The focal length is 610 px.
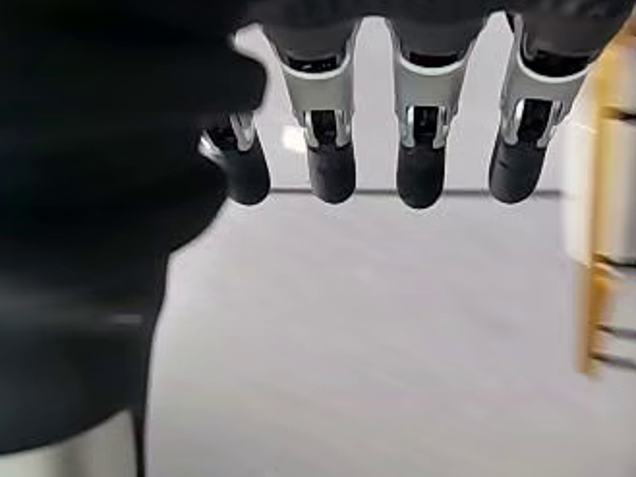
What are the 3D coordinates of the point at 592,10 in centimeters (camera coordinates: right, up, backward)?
(3.4, 2.8, -8.0)

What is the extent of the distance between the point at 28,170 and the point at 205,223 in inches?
0.83

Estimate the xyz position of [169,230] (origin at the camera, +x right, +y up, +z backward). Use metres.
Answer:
(-0.016, 0.001, -0.070)

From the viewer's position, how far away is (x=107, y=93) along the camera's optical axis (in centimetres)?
5.9

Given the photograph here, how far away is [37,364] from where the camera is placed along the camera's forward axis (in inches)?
3.28

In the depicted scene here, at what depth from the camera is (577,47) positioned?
0.094 metres

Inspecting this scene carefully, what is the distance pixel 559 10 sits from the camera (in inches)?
3.16

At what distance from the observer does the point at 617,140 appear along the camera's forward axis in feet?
1.290

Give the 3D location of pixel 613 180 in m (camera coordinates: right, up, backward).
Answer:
(0.200, 0.039, -0.411)

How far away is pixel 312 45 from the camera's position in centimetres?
14.2

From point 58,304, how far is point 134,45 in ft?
0.089

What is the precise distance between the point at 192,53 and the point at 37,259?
2.4 cm

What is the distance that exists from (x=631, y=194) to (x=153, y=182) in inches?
16.58

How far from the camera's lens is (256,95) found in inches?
2.92

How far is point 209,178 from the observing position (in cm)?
7.4

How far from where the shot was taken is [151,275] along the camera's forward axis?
0.236ft

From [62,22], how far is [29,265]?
0.022 metres
